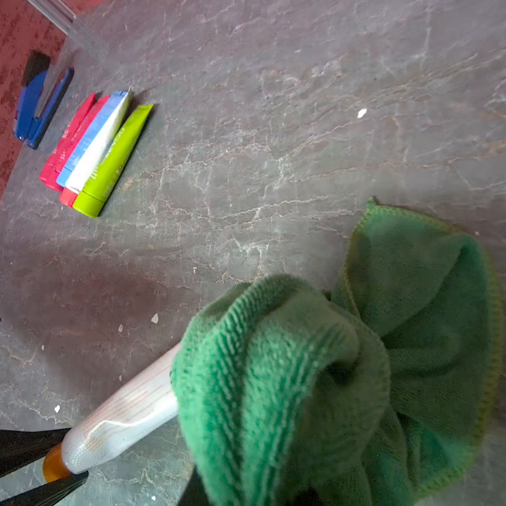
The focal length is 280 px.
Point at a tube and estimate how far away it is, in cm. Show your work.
Pixel: (143, 405)
Edges: (105, 401), (136, 442)
Size in the image = √((136 − 105)² + (442 − 401)²) = 51 px
True size ≈ 3.5 cm
Distance = focal length × true size ÷ size in the image = 280 × 3.5 ÷ 51 = 19.2 cm
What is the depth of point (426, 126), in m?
0.191
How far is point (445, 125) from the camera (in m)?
0.185
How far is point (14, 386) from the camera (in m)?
0.365
